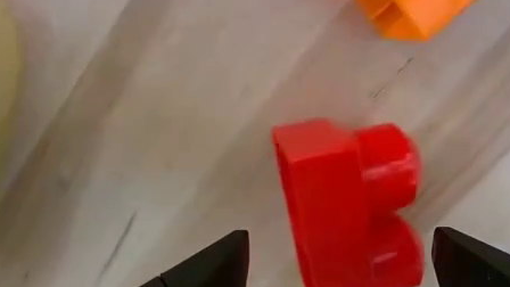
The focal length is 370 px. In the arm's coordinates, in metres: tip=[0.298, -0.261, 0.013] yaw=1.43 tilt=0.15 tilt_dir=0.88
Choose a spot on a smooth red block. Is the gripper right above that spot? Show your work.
Smooth red block: pixel (350, 170)
Where the gripper would land: (343, 243)
Gap right in the picture ≈ -0.002 m
Gap up in the picture ≈ 0.028 m
Picture right, in the arm's axes = (cos(yaw), sin(yaw)) = (cos(1.43), sin(1.43)) = (0.140, 0.990)
Picture up, in the arm's axes = (-sin(yaw), cos(yaw)) = (-0.990, 0.140)
Move = gap right × picture right + gap up × picture up = -0.002 × (0.140, 0.990) + 0.028 × (-0.990, 0.140) = (-0.028, 0.002) m
Goal = tip + move = (0.298, -0.261) + (-0.028, 0.002) = (0.270, -0.259) m
Length of the move = √((-0.028)² + 0.002²) = 0.028 m
Lined up (within 0.02 m)? 0.028 ≥ 0.02, so no
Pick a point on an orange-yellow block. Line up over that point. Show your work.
Orange-yellow block: pixel (411, 0)
Where the gripper would land: (343, 243)
Gap right in the picture ≈ 0.011 m
Gap up in the picture ≈ 0.065 m
Picture right, in the arm's axes = (cos(yaw), sin(yaw)) = (cos(1.43), sin(1.43)) = (0.140, 0.990)
Picture up, in the arm's axes = (-sin(yaw), cos(yaw)) = (-0.990, 0.140)
Move = gap right × picture right + gap up × picture up = 0.011 × (0.140, 0.990) + 0.065 × (-0.990, 0.140) = (-0.063, 0.020) m
Goal = tip + move = (0.298, -0.261) + (-0.063, 0.020) = (0.235, -0.241) m
Length of the move = √((-0.063)² + 0.020²) = 0.066 m
Lined up before moving (within 0.02 m)? 0.066 ≥ 0.02, so no
